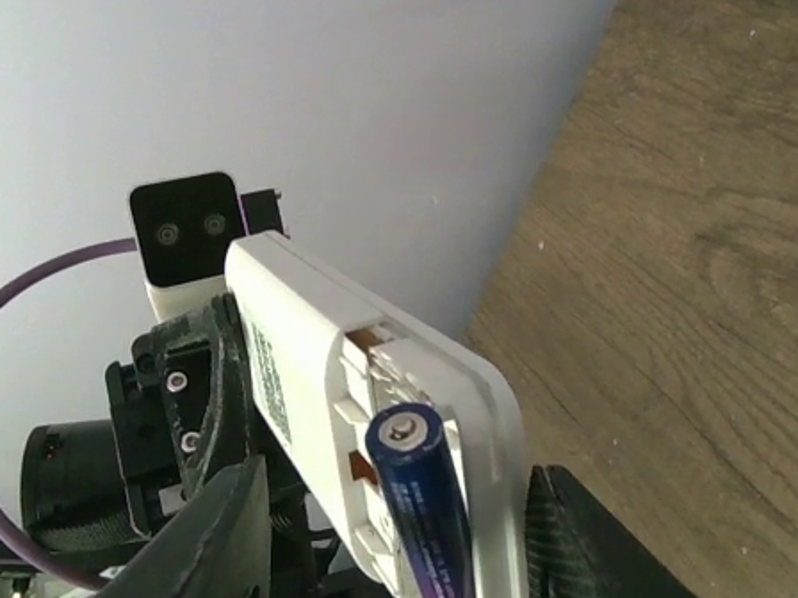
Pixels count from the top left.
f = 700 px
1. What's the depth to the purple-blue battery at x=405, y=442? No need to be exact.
0.09 m or so.
